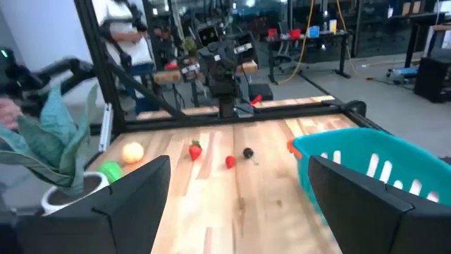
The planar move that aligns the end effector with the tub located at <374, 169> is 0.259 metres right and 0.163 metres down.
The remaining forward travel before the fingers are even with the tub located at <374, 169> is 0.260 metres.
